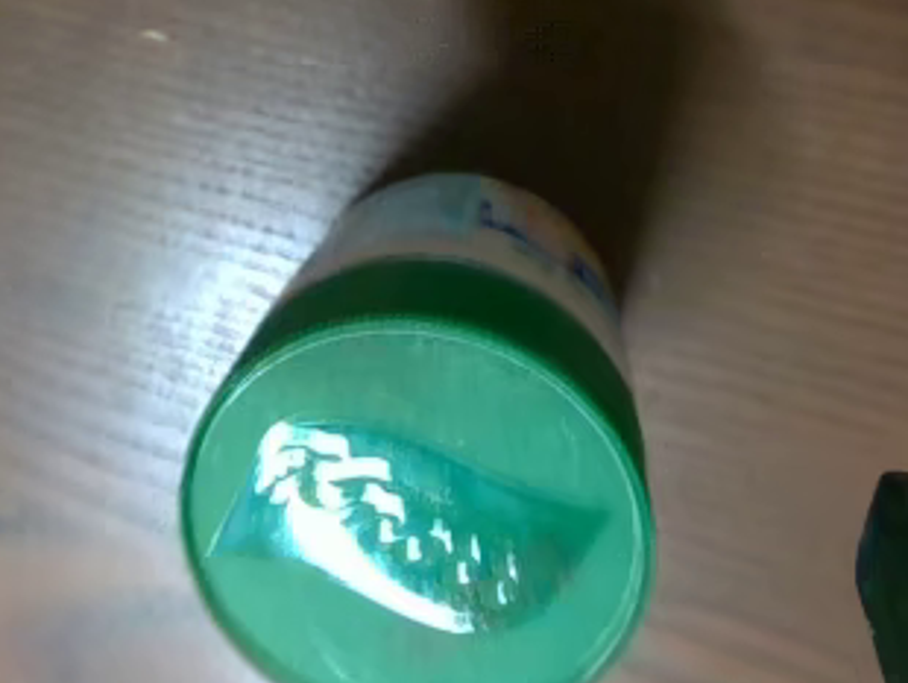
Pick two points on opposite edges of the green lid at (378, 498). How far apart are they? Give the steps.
True span: about 6.2 cm
Endpoints: (183, 498), (645, 498)
Apparent span = 645 - 183 = 462 px
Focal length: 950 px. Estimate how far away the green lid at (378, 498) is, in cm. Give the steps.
Distance = focal length * true span / apparent span = 950 * 6.2 / 462 = 12.7 cm
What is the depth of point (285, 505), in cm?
12.7
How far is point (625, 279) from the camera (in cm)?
20.0
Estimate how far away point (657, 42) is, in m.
0.187
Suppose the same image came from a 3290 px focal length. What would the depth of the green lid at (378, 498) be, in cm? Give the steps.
Distance = focal length * true span / apparent span = 3290 * 6.2 / 462 = 44.2 cm
